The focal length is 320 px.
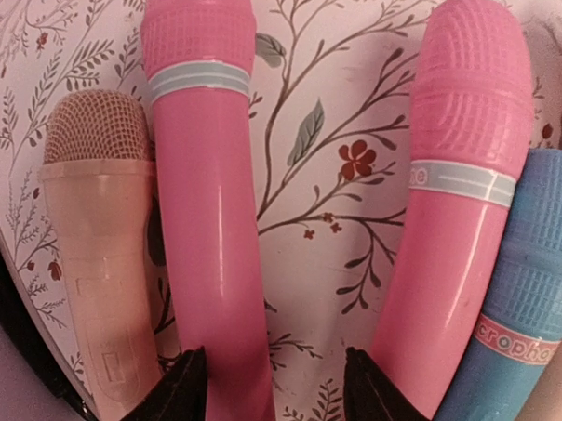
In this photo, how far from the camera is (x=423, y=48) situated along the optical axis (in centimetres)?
9.0

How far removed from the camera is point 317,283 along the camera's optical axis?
12.4 centimetres

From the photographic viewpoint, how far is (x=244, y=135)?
0.345ft

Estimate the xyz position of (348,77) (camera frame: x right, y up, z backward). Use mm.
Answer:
(28, 55, -122)

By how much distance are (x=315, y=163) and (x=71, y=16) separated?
18.5cm

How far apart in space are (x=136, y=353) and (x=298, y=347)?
67 millimetres

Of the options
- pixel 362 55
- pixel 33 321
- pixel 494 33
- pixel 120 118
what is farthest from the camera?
pixel 33 321

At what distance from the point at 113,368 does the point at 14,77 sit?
0.21 meters

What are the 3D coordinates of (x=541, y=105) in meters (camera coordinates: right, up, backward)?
(0.121, 0.048, -0.107)

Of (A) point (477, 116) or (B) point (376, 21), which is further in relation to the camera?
(B) point (376, 21)

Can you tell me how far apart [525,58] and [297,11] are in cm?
9.8

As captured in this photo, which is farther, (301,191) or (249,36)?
(301,191)

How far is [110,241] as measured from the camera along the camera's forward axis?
10.0cm

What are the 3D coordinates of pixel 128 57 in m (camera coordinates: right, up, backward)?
(-0.079, 0.079, -0.138)

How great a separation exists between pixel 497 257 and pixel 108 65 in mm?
195

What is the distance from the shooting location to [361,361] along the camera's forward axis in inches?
3.23

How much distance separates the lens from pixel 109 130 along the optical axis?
0.10 metres

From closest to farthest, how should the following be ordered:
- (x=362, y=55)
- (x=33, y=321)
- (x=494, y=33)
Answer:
(x=494, y=33) < (x=362, y=55) < (x=33, y=321)

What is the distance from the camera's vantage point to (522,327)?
7.7cm

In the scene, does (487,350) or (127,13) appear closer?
(487,350)

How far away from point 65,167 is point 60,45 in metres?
0.13

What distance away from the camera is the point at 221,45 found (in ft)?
0.31

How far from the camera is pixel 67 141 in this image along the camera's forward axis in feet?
0.30
